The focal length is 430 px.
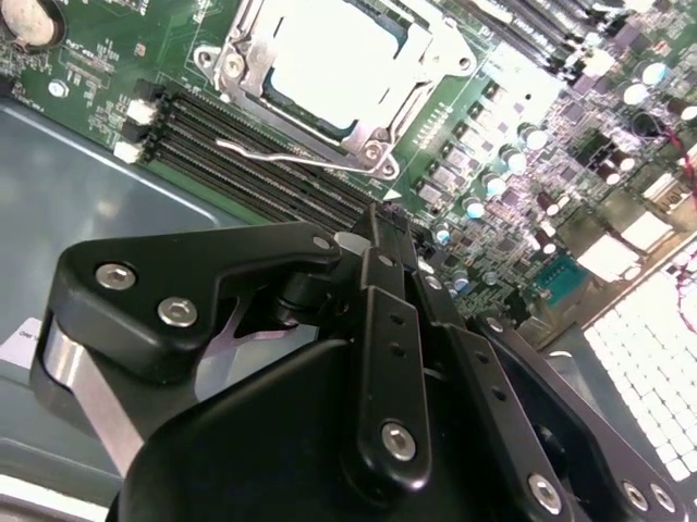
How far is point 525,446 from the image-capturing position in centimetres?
7.3

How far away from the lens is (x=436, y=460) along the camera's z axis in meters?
0.072

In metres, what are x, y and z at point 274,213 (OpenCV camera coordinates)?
(-0.037, -0.023, 0.219)

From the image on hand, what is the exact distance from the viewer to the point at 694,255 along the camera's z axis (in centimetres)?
17.6

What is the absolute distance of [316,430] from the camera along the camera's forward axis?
0.223ft

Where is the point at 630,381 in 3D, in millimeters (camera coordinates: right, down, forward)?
(116, 50, 175)

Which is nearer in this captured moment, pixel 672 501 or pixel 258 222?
pixel 672 501

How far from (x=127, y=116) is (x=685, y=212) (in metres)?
0.243

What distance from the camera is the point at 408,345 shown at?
86 mm

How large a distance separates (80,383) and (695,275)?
21.1cm

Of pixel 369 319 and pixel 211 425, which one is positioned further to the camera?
pixel 369 319

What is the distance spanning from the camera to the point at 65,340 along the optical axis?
7.1cm

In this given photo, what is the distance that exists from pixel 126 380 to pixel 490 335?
0.085 m

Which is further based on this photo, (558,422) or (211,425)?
(558,422)

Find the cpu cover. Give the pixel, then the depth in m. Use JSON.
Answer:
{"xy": [242, 49], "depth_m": 0.175}

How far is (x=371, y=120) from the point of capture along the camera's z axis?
0.186 m

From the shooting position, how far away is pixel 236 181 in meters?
0.210
